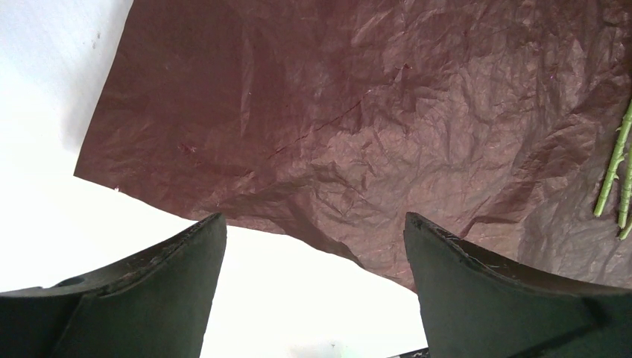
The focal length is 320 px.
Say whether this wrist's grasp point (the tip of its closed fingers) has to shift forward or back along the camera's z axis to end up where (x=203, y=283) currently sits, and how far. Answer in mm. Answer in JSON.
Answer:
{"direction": "back", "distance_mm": 30}

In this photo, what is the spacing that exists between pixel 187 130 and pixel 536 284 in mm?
178

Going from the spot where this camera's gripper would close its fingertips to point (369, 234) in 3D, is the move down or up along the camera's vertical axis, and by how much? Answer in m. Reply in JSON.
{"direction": "down", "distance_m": 0.025}

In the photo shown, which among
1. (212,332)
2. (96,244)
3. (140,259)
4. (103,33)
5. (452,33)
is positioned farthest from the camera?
(212,332)

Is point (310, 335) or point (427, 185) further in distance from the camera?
point (310, 335)

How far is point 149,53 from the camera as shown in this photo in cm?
16.6

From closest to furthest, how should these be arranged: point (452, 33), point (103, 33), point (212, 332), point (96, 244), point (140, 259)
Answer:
point (140, 259)
point (103, 33)
point (452, 33)
point (96, 244)
point (212, 332)

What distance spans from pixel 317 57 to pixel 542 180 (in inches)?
8.04

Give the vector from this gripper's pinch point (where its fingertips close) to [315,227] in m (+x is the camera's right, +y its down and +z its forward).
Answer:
(0.000, 0.018, 0.095)

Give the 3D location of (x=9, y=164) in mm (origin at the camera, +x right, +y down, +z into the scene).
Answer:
(-181, -10, 186)

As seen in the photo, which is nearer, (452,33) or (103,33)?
(103,33)

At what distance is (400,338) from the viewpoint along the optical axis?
1.133 feet

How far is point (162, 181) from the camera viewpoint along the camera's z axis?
19.6 centimetres

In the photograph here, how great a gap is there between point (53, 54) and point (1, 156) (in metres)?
0.073

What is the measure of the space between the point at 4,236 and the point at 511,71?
34.7cm

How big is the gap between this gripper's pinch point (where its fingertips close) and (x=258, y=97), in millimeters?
81

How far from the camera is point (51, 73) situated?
0.166 metres

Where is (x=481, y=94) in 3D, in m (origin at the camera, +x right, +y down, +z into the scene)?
(0.107, -0.056, 0.207)

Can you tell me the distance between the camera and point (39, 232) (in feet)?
0.696

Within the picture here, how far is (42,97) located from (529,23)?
0.916 feet

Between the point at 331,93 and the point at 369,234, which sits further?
the point at 369,234

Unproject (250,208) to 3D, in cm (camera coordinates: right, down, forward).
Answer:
(-4.6, 1.9, 22.2)

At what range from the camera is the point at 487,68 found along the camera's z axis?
0.653 ft

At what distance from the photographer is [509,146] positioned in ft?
0.761

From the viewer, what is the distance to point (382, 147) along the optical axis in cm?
21.5

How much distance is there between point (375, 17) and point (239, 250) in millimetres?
184

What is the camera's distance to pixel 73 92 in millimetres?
172
